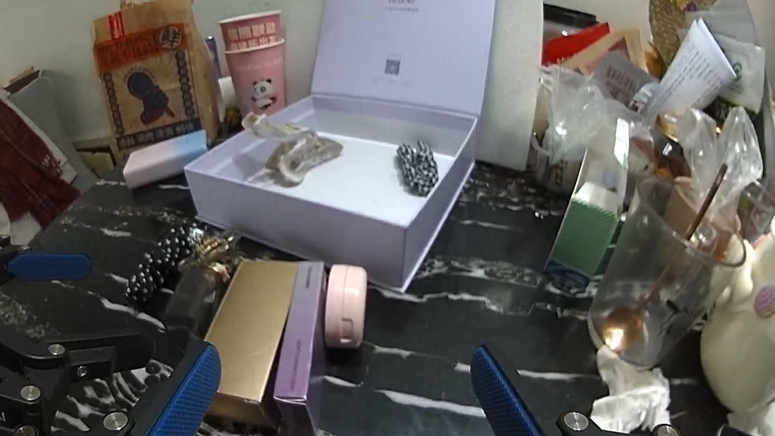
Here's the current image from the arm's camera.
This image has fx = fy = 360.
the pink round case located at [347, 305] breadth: 2.2 cm.
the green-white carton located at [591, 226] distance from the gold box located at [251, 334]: 23.8 cm.
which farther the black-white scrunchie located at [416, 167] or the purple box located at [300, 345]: The black-white scrunchie.
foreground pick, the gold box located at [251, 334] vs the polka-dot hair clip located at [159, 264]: The gold box.
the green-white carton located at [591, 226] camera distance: 21.6 cm.
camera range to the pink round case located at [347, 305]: 19.5 cm.
